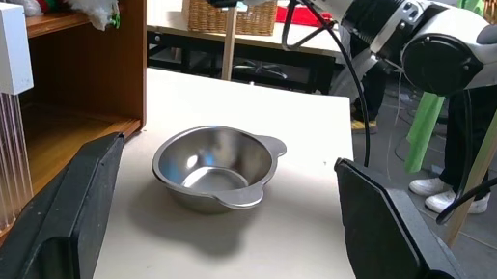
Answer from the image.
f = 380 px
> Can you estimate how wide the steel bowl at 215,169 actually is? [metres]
0.11
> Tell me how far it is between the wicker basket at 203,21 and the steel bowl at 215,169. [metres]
0.86
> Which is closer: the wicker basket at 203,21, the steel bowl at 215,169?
steel bowl
